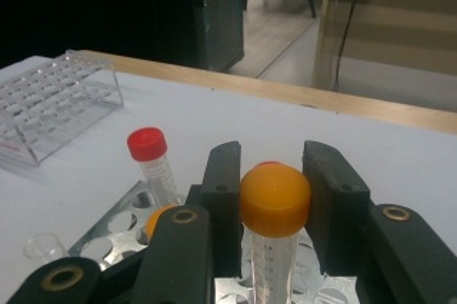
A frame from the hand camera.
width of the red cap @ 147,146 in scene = 1.9 centimetres.
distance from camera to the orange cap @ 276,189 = 9.0 centimetres.
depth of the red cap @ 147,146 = 17.2 centimetres.
